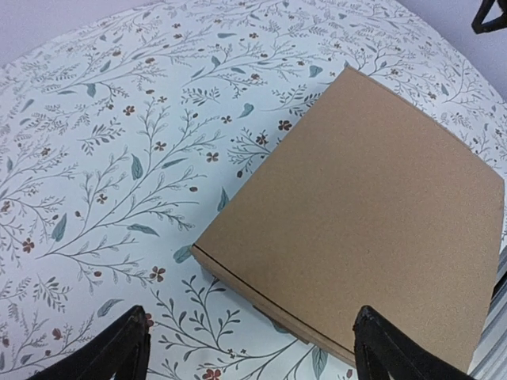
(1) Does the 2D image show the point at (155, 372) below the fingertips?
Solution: yes
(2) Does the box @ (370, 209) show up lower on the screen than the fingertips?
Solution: no
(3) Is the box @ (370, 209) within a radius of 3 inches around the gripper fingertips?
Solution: no
